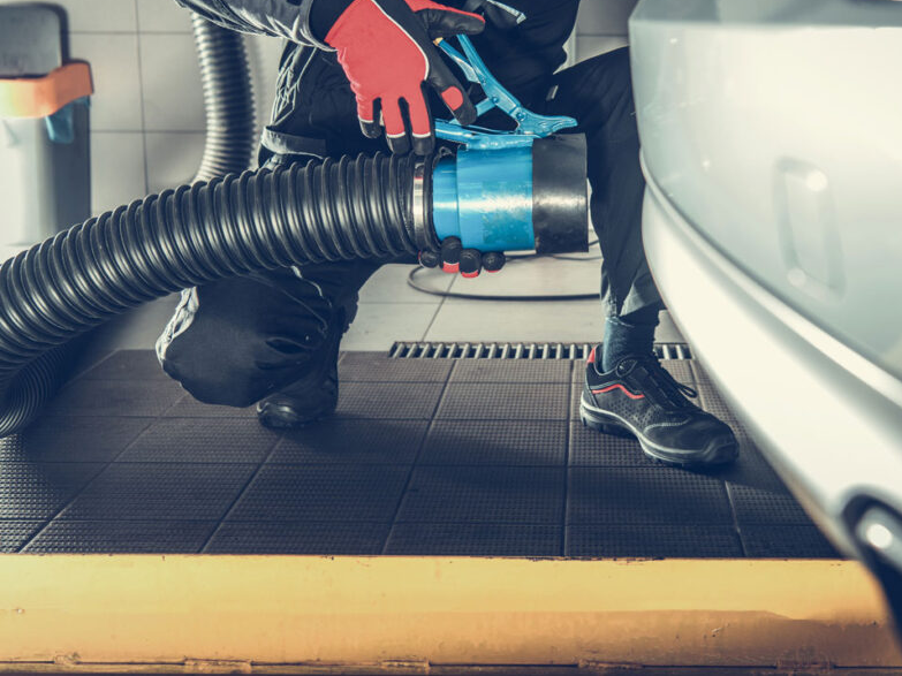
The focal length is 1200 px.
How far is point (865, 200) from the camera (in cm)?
89.6
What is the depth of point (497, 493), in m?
1.78
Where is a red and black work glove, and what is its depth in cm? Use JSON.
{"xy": [400, 65], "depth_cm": 159.1}
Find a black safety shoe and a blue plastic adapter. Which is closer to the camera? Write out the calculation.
Black safety shoe: at (653, 414), depth ≈ 191.9 cm
Blue plastic adapter: at (489, 166), depth ≈ 156.5 cm
Compare the depths: 156.5 < 191.9
Closer to the camera: blue plastic adapter
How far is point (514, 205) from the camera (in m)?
1.56
